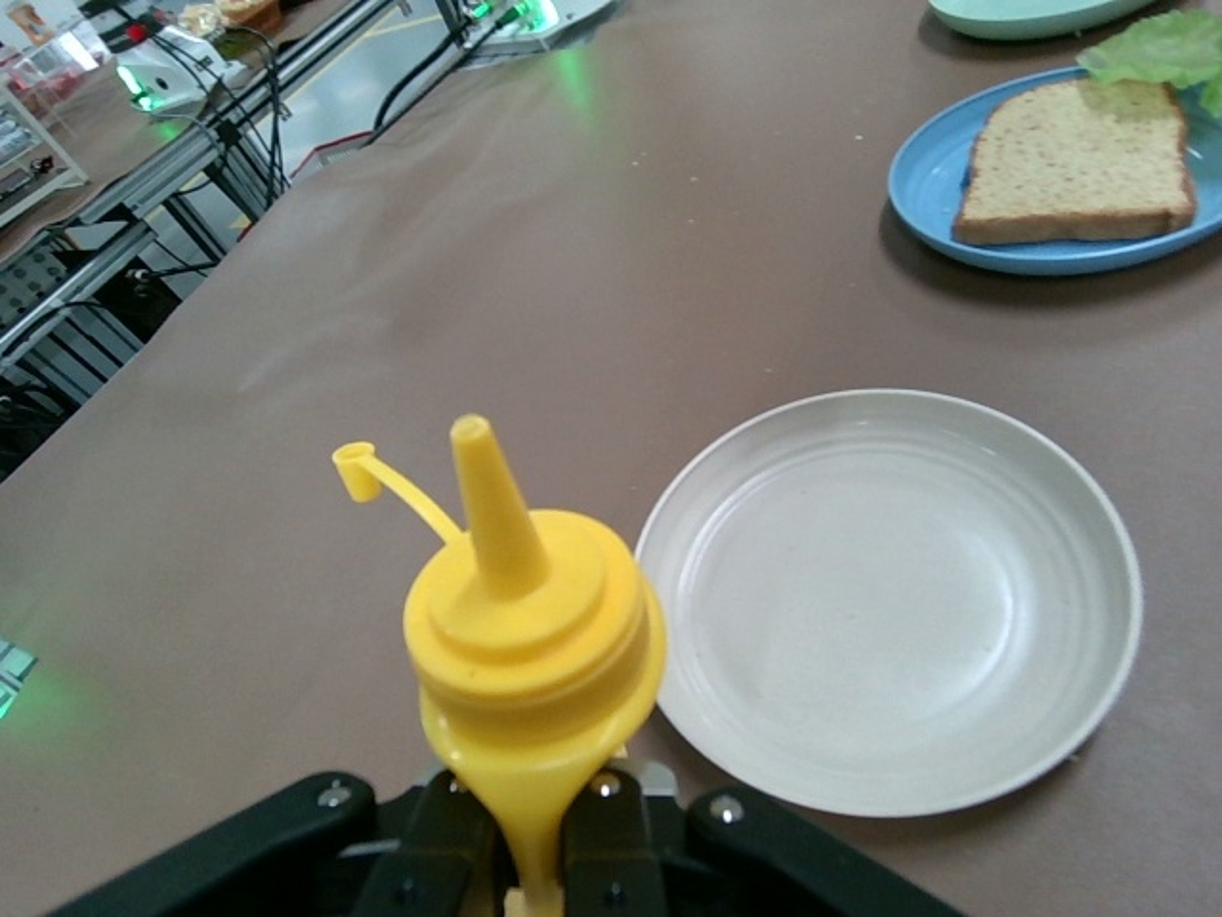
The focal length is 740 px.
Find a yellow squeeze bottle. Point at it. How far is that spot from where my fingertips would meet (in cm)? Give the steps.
Where the fingertips would meet: pixel (566, 730), depth: about 16.4 cm
Yellow squeeze bottle: pixel (535, 642), depth: about 10.8 cm
Forward = object depth - fingertip depth = 10.8 - 16.4 = -5.6 cm
Right of the fingertips: about -0.1 cm
Down from the fingertips: about -3.3 cm
Straight-line distance = sqrt(forward^2 + right^2 + down^2) = sqrt((-5.6)^2 + (-0.1)^2 + (-3.3)^2) = 6.5 cm
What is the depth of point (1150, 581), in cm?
28.7
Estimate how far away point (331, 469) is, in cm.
51.3
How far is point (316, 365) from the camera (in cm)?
61.2
